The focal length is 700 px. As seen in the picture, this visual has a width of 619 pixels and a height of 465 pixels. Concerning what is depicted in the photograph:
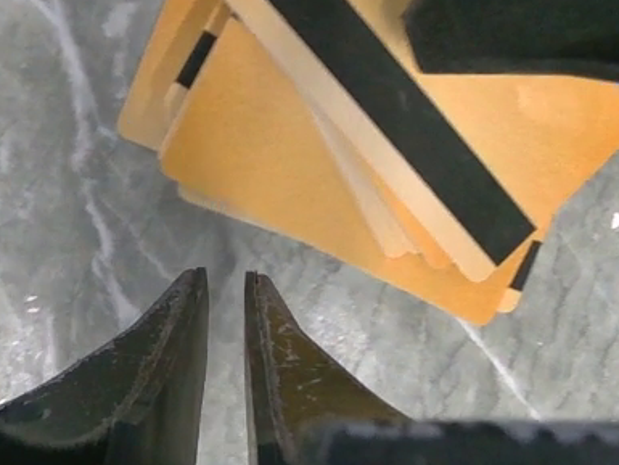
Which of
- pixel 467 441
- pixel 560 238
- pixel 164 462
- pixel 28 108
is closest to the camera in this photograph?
pixel 467 441

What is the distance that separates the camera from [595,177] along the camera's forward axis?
18.6 cm

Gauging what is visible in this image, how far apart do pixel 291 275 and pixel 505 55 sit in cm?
7.5

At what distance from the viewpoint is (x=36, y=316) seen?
15.6 centimetres

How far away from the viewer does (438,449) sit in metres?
0.034

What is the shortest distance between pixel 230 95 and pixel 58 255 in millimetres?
54

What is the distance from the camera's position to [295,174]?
0.148 m

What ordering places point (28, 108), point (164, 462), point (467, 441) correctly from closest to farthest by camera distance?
point (467, 441)
point (164, 462)
point (28, 108)

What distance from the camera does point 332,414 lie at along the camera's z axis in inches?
3.06

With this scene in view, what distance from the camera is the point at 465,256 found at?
15.7 centimetres

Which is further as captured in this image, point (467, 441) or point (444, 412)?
point (444, 412)

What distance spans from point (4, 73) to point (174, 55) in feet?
0.122

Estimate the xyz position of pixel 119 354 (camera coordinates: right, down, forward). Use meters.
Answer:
(-0.026, 0.017, 0.095)

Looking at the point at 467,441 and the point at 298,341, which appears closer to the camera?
the point at 467,441

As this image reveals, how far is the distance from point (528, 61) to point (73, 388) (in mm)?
88

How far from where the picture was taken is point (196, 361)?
127mm

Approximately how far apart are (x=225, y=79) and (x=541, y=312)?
0.105 meters

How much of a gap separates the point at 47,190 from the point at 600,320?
0.147 metres

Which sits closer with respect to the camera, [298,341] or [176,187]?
[298,341]

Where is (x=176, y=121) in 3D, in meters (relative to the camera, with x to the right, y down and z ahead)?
(-0.028, -0.023, 0.142)

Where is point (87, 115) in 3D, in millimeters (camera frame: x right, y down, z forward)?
(-50, -26, 150)

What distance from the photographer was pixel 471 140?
0.153 metres

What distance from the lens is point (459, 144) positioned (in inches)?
5.99
